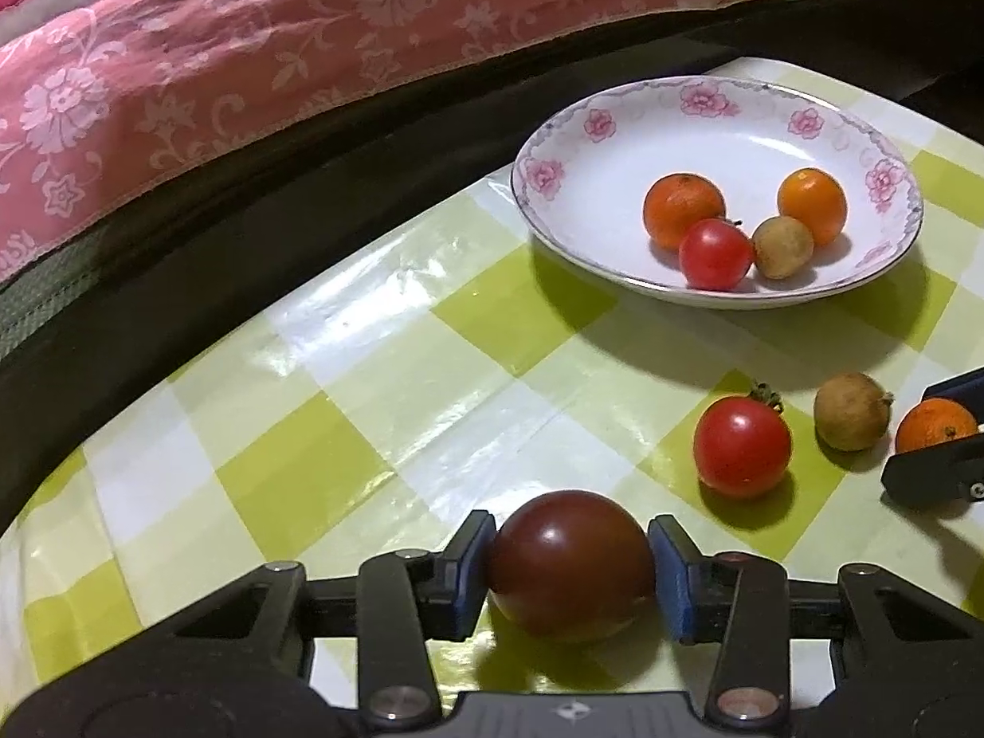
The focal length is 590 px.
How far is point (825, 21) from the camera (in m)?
0.429
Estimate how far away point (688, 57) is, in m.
0.354
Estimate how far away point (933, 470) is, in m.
0.149
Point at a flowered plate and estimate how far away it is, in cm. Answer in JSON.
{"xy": [715, 105], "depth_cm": 30.1}
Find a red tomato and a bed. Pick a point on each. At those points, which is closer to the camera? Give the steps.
Red tomato: pixel (742, 445), depth ~ 16.7 cm
Bed: pixel (264, 19), depth ~ 20.2 cm
Depths: 16.7 < 20.2
Answer: red tomato
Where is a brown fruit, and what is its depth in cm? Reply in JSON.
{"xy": [852, 410], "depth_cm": 17.5}
